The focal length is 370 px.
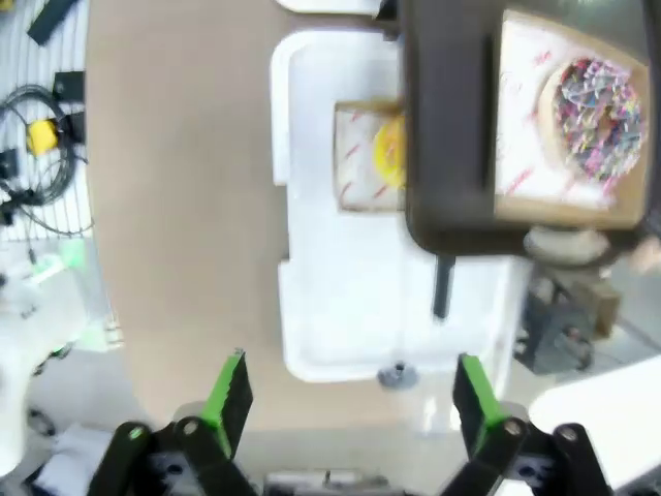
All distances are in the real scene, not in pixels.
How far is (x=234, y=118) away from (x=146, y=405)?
1.542 ft

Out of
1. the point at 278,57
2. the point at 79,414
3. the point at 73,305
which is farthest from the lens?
the point at 79,414

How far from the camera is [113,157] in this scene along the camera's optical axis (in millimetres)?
413

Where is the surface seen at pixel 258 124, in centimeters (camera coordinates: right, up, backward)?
(-8.6, 15.7, -41.9)

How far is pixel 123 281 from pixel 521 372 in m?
0.69

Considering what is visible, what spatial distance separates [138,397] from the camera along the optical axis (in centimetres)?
52.9

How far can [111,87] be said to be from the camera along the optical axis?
38.3 cm

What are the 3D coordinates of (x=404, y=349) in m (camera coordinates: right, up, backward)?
(0.107, -0.135, -0.529)

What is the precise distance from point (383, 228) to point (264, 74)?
9.41 inches

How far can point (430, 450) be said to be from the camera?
1.68 metres

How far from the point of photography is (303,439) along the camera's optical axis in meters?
1.58

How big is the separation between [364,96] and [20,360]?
1.958ft

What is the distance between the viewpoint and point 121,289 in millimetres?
470

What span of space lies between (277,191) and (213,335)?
8.73 inches

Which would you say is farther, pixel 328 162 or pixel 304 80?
pixel 328 162

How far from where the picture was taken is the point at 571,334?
116.2cm

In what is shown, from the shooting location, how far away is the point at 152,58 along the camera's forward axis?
0.38 meters

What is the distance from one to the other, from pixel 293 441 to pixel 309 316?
52.67 inches

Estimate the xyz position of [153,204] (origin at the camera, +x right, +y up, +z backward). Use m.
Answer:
(-0.227, 0.068, -0.438)

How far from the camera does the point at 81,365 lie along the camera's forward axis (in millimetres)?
1502

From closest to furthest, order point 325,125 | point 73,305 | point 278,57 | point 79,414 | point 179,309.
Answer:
point 278,57
point 325,125
point 179,309
point 73,305
point 79,414

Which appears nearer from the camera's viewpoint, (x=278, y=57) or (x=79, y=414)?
(x=278, y=57)

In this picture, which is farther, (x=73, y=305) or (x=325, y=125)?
(x=73, y=305)
